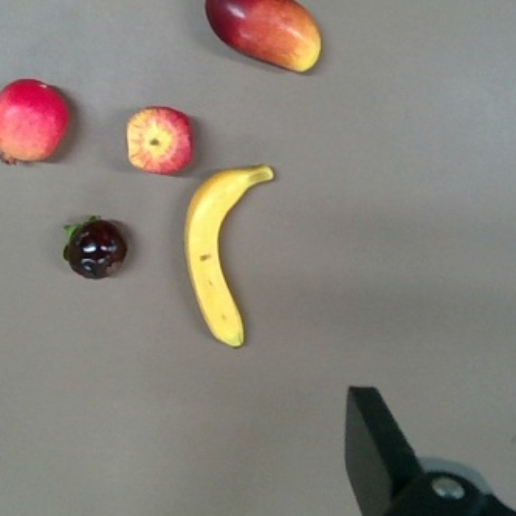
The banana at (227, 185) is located 440 mm from the end effector's fingertips.
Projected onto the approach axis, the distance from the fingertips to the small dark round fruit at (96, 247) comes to 423 mm.
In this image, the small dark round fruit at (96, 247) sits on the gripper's left.
